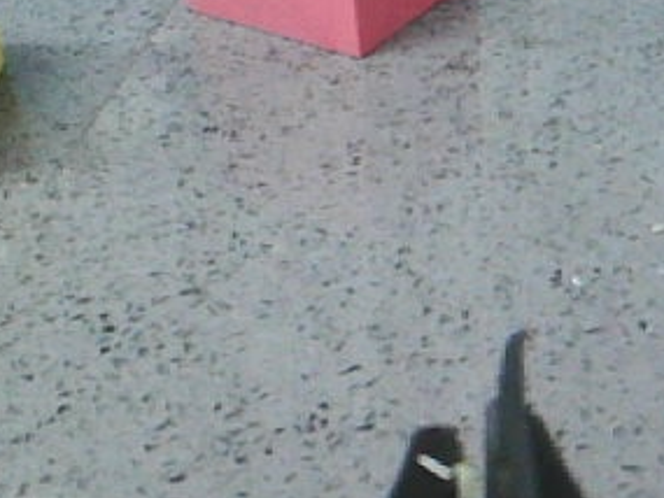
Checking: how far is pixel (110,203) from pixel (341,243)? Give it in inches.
approximately 2.1 inches
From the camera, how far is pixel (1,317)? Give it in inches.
approximately 8.9 inches
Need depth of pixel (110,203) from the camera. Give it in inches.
approximately 9.9 inches
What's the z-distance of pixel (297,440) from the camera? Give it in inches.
approximately 7.6 inches
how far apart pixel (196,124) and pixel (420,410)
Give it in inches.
approximately 4.3 inches
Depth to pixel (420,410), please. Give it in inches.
approximately 7.6 inches
